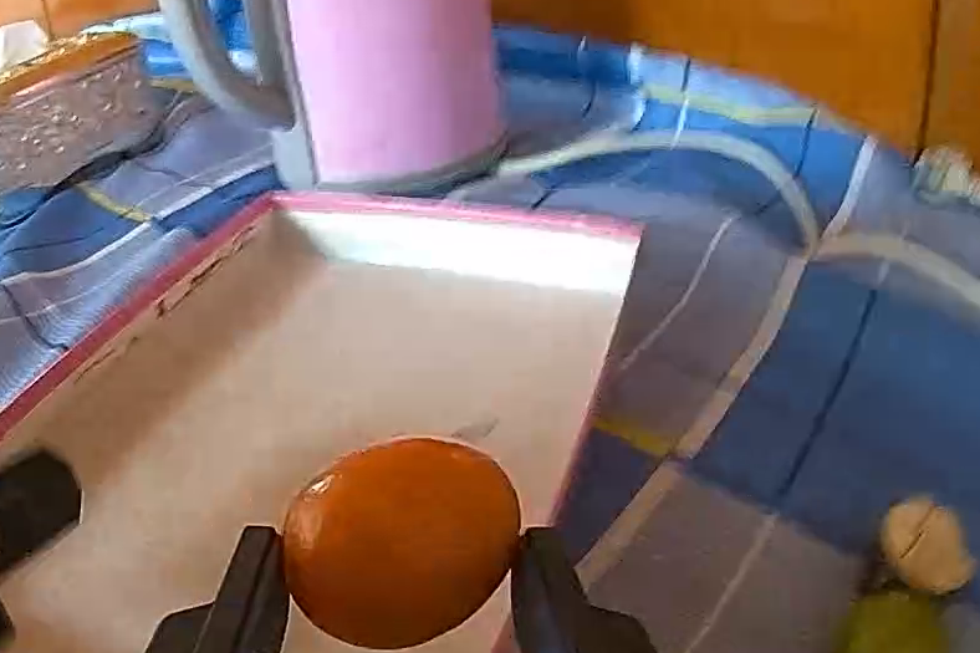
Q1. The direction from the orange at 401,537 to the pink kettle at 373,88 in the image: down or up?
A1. up

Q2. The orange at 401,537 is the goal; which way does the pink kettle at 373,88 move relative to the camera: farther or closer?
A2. closer

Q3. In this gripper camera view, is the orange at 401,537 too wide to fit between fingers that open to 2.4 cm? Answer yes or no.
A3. yes

